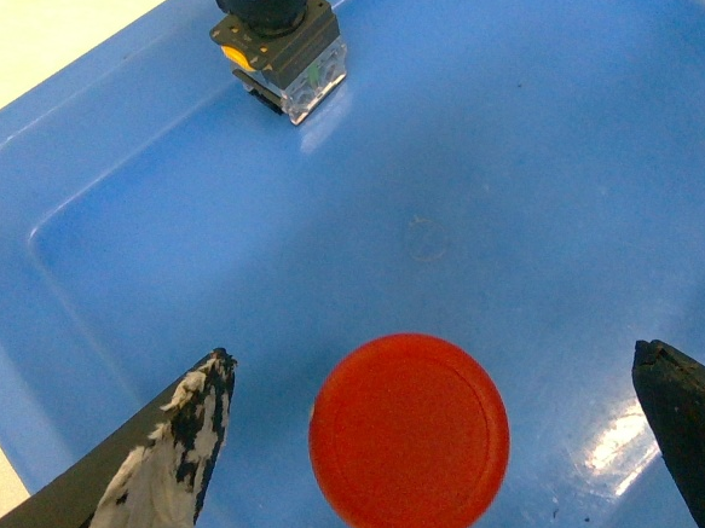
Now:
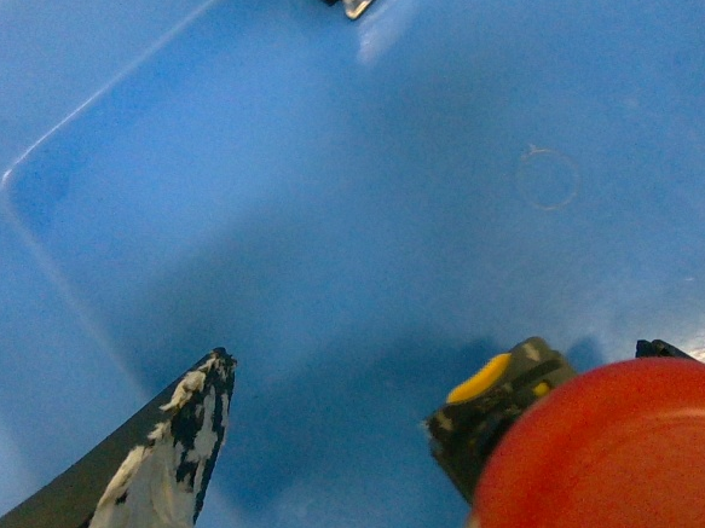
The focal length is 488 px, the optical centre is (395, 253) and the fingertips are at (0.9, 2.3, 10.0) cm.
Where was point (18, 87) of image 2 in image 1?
[48, 168]
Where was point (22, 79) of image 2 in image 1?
[52, 162]
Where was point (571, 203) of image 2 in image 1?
[441, 256]
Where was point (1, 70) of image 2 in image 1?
[39, 157]
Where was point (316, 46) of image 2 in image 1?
[268, 143]
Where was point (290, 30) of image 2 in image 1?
[250, 131]
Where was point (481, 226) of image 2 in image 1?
[379, 272]
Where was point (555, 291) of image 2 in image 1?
[428, 317]
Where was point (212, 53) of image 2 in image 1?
[191, 145]
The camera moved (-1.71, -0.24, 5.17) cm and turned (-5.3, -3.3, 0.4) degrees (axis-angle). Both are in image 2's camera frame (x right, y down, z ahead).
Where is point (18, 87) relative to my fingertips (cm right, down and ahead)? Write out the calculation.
Same point in image 1: (48, 168)
Lens distortion: small
With the camera's turn undone = (48, 168) rotated by (5.3, 3.3, -0.4) degrees = (82, 127)
Shift in x = 82 - 18 = 64 px
Pixels from centre = 82 - 395 = -313 px
Depth = (focal length · move right - pixels from centre · move ahead) / shift = (488 · (-1.71) - (-313) · 5.17) / 64 = (-834.48 - (-1618.21)) / 64 = 783.73 / 64 = 12.2 cm
Right of the camera = (x - centre x) · depth / focal length = (18 - 395) · 12.2 / 488 = -9.4 cm
Down from the camera = (y - centre y) · depth / focal length = (87 - 253) · 12.2 / 488 = -4.1 cm
From the fingertips = (right, down, depth) - fingertips = (-9.4, -4.1, 12.2) - (0.9, 2.3, 10.0) = (-10.3, -6.4, 2.2) cm
Would closing now pinch that exact spot? no
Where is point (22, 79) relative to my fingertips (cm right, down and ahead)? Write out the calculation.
Same point in image 1: (52, 162)
Lens distortion: small
With the camera's turn undone = (52, 162) rotated by (5.3, 3.3, -0.4) degrees = (85, 121)
Shift in x = 85 - 22 = 63 px
Pixels from centre = 85 - 395 = -310 px
Depth = (focal length · move right - pixels from centre · move ahead) / shift = (488 · (-1.71) - (-310) · 5.17) / 63 = (-834.48 - (-1602.7)) / 63 = 768.22 / 63 = 12.2 cm
Right of the camera = (x - centre x) · depth / focal length = (22 - 395) · 12.2 / 488 = -9.3 cm
Down from the camera = (y - centre y) · depth / focal length = (79 - 253) · 12.2 / 488 = -4.3 cm
From the fingertips = (right, down, depth) - fingertips = (-9.3, -4.3, 12.2) - (0.9, 2.3, 10.0) = (-10.2, -6.6, 2.2) cm
Would closing now pinch that exact spot? no
